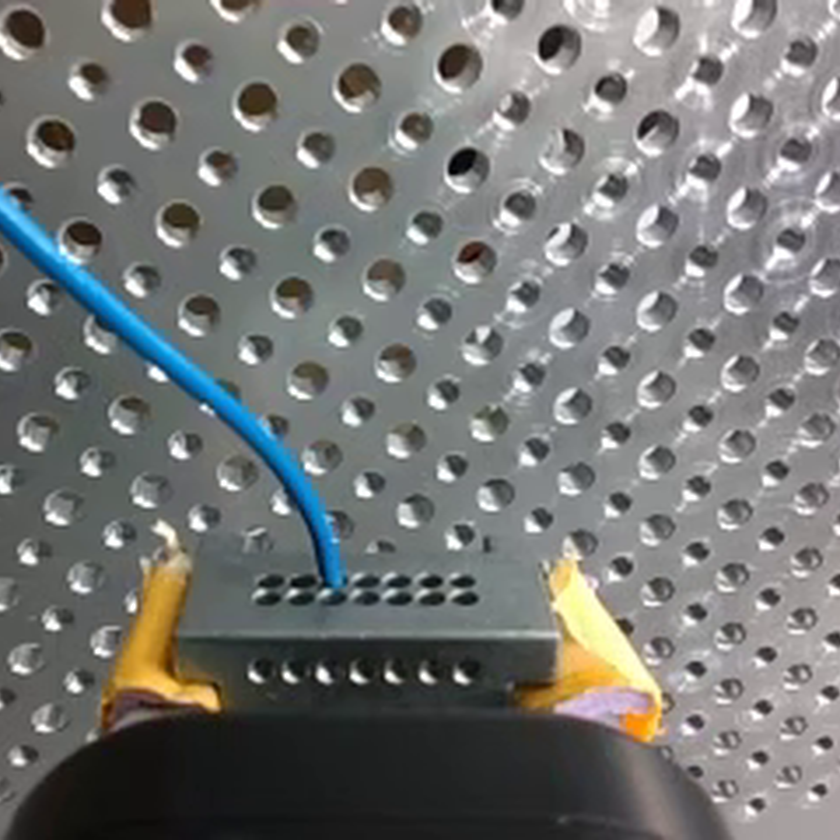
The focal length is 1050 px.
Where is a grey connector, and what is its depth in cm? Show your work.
Pixel: (369, 642)
Endpoints: (184, 618), (554, 636)
Size in the image = √((554 − 184)² + (636 − 618)²) = 370 px
True size ≈ 4.0 cm
Distance = focal length × true size / size in the image = 1050 × 4.0 / 370 = 11.4 cm
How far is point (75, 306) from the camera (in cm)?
22.0
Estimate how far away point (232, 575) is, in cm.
12.3
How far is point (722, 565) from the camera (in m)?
0.277
